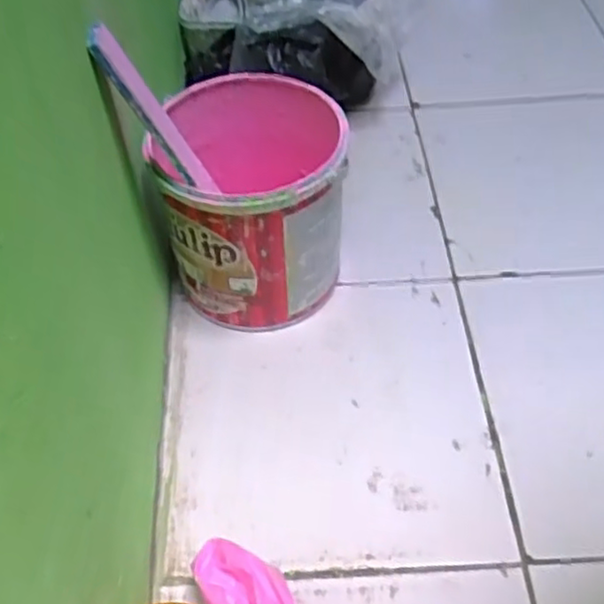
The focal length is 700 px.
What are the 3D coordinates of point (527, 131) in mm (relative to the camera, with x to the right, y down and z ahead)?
(299, -226, 942)

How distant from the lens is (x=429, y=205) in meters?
0.856

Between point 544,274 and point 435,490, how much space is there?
294 mm

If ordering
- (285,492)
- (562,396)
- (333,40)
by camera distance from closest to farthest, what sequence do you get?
(285,492) < (562,396) < (333,40)

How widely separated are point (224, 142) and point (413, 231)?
0.805ft

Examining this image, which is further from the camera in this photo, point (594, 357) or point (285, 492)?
point (594, 357)

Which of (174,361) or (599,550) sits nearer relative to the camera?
(599,550)

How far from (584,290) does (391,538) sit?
362mm

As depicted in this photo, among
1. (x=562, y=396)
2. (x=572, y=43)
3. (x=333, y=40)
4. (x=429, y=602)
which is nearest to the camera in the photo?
(x=429, y=602)

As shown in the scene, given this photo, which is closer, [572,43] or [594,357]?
[594,357]

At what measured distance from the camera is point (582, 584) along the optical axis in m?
0.572

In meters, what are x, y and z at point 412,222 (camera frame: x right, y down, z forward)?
(0.132, -0.095, 0.845)

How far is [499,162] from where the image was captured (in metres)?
0.904

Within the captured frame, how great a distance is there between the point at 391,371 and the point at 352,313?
0.266ft

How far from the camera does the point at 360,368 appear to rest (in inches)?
27.88

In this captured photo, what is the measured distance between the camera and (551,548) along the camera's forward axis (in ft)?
1.934

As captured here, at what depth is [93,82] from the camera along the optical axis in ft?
1.748

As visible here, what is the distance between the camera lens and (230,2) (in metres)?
1.041

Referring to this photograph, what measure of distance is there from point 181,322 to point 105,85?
0.934 ft

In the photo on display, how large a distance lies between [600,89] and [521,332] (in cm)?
45.1

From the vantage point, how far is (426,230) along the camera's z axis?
0.837 m

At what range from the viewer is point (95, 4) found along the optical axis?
1.121m

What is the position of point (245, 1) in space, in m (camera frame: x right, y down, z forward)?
(-0.081, -0.435, 1.019)
